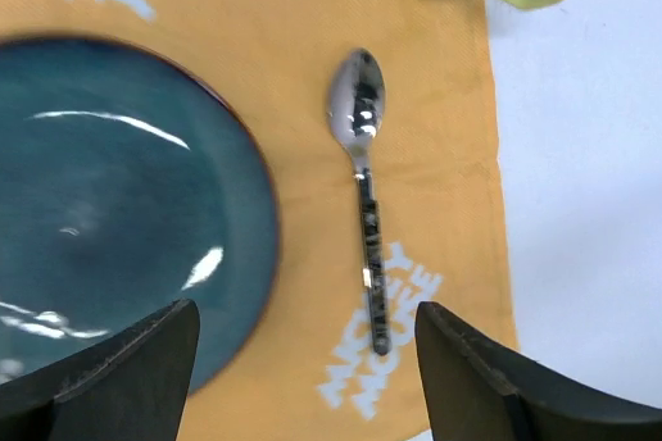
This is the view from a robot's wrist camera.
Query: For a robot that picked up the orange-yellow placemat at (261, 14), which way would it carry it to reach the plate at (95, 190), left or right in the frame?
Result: left
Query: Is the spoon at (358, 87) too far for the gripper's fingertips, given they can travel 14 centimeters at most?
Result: yes
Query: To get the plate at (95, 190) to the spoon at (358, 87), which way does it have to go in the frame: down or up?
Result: up
